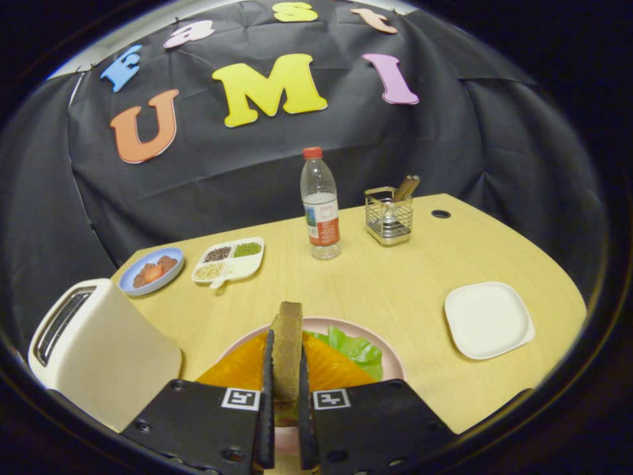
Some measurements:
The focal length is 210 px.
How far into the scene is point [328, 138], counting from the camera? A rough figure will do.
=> 25 in
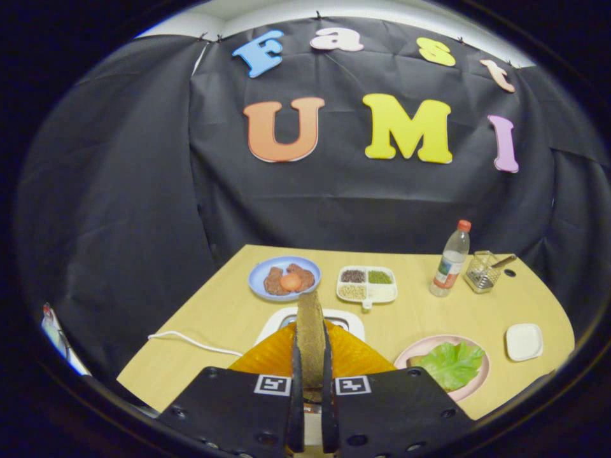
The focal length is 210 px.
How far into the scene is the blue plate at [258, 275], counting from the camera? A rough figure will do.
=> 22 in
